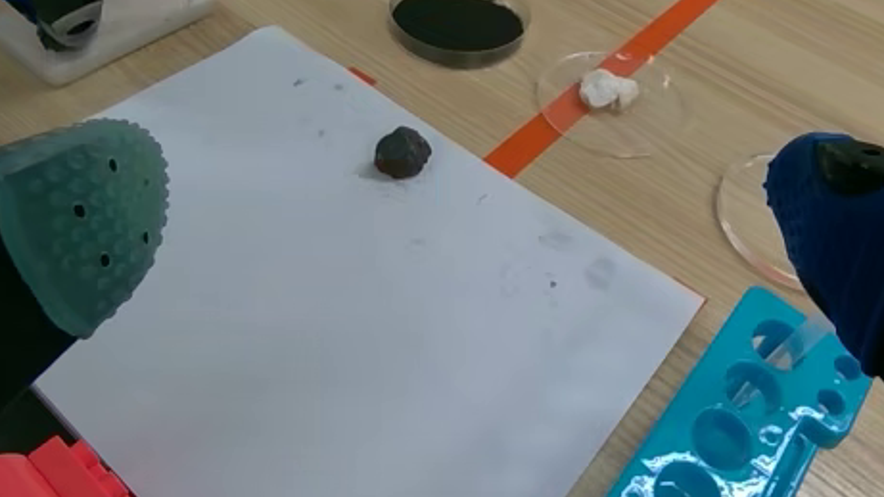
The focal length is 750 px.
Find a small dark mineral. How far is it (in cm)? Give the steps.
Position in the image: (401, 154)
Edges: (387, 175), (416, 132)
Size in pixels = √((416 − 387)² + (175 − 132)²) = 52 px
Real size ≈ 2.6 cm
Depth = focal length × real size ÷ size in pixels = 750 × 2.6 ÷ 52 = 37.5 cm
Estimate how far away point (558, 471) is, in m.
0.282
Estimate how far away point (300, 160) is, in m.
0.374
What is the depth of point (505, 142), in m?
0.401
